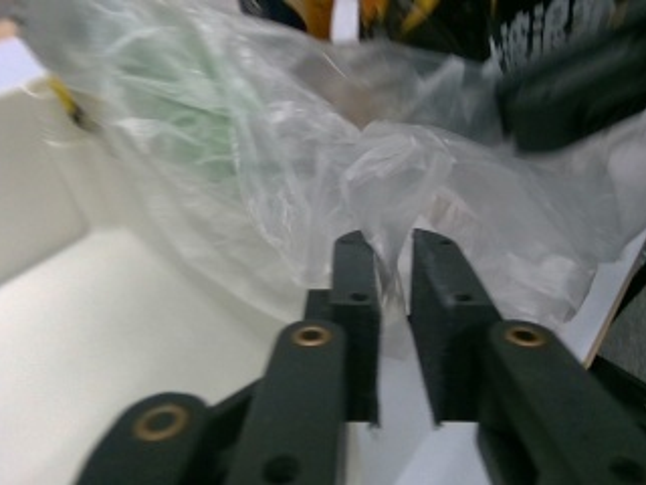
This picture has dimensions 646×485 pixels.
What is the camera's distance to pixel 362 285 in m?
0.09

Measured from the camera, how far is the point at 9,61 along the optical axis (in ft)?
1.20

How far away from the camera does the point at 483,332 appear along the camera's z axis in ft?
0.24

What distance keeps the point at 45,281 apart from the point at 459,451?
0.20 metres

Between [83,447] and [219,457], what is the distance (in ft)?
0.46

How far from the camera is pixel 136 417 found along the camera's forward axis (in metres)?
0.06

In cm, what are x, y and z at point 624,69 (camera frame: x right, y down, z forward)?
(8.5, -4.9, 11.8)

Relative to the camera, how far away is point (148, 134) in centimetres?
15.0

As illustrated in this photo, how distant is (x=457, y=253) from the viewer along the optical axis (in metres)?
0.10

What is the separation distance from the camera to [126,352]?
195 mm

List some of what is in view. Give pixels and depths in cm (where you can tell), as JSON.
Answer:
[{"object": "bin", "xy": [7, 304], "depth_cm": 21.2}, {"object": "bag", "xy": [392, 203]}]

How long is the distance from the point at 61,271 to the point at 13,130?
6.9 cm

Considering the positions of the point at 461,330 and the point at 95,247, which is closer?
the point at 461,330

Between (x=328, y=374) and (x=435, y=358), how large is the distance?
1.11 inches

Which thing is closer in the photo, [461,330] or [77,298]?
[461,330]

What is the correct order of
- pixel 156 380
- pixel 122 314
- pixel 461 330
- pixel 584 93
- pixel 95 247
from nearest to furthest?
pixel 461 330 → pixel 584 93 → pixel 156 380 → pixel 122 314 → pixel 95 247

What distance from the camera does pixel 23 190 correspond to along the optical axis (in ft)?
0.69

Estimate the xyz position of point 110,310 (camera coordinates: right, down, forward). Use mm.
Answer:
(-99, 32, 210)
